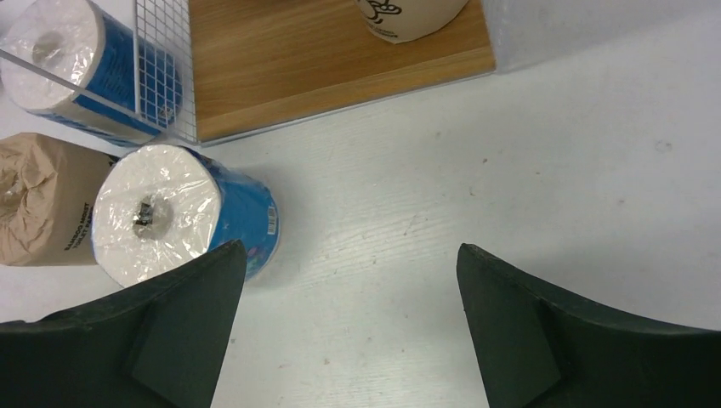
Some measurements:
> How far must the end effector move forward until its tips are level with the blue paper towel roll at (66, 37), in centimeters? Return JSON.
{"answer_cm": 22.5}
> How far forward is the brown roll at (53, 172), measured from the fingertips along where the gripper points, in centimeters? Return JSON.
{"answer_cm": 11.0}
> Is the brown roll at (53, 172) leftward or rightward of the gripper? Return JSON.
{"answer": "left"}
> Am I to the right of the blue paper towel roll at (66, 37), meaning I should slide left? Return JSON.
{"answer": true}
